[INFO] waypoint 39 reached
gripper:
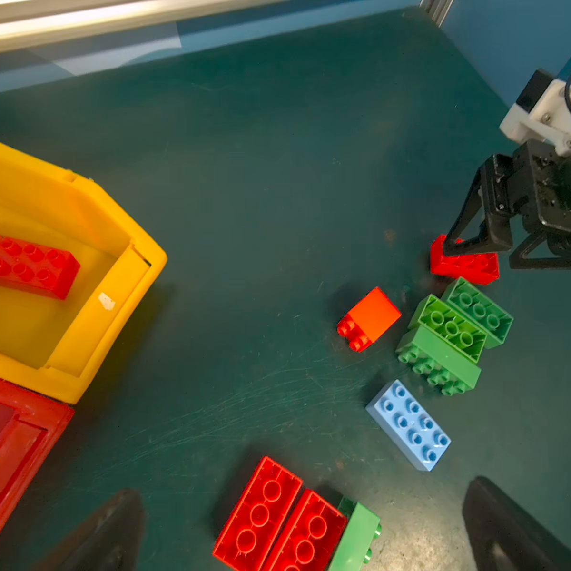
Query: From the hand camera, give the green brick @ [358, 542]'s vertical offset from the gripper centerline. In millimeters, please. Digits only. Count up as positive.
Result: -143
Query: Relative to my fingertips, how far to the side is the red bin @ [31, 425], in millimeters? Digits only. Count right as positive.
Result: -152
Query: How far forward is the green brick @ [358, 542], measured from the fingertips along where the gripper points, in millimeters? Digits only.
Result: 62
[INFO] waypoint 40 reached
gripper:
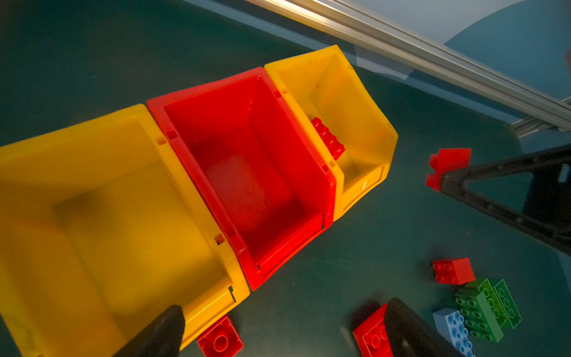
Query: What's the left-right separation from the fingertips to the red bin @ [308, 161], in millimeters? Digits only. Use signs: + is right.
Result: 29
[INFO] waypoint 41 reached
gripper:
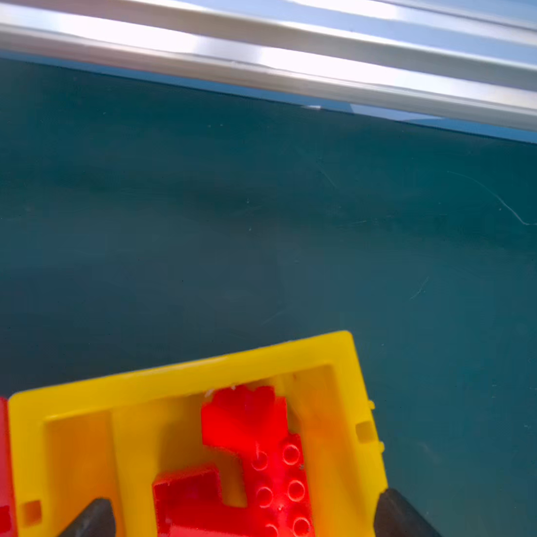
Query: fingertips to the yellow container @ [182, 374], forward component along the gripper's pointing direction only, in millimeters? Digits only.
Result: 32
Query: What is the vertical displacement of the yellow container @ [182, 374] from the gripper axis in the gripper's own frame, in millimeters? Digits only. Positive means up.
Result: 16
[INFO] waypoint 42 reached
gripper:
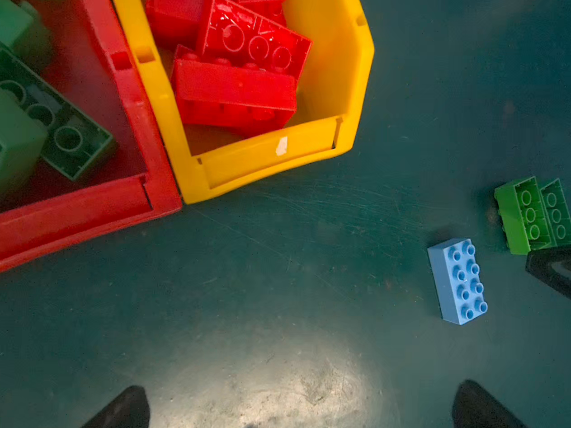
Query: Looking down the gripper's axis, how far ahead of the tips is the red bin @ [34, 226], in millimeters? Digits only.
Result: 62
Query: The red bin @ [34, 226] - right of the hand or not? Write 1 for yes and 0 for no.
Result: 0
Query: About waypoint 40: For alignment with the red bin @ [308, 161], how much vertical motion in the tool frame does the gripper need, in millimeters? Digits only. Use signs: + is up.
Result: 19
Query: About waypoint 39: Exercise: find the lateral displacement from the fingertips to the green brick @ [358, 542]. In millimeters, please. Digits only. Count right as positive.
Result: 40
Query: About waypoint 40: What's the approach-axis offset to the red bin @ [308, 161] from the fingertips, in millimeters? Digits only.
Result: 133
